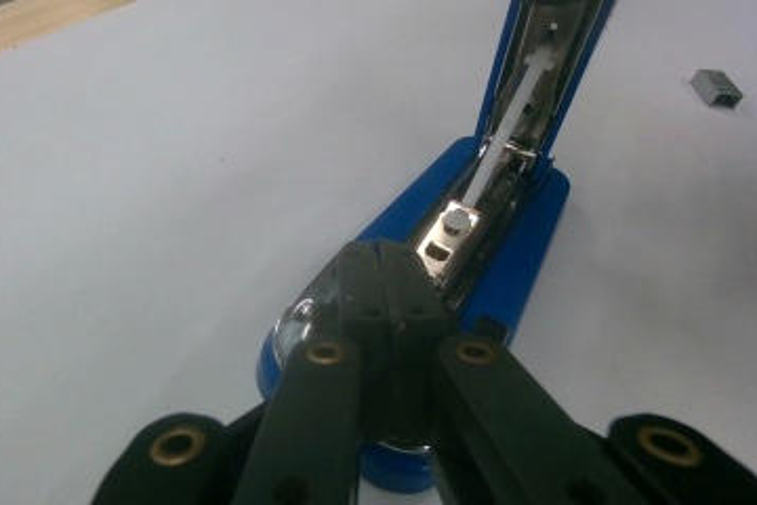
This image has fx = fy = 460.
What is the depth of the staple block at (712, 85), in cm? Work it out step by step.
Real size ~ 2.6 cm
Endpoints: (698, 71), (733, 107)
Apparent size = sqrt((733 - 698)**2 + (107 - 71)**2) = 50 px
Depth = focal length * real size / apparent size = 460 * 2.6 / 50 = 23.9 cm
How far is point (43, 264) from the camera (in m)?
0.148
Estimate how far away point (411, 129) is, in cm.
20.7
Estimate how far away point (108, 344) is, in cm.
13.2
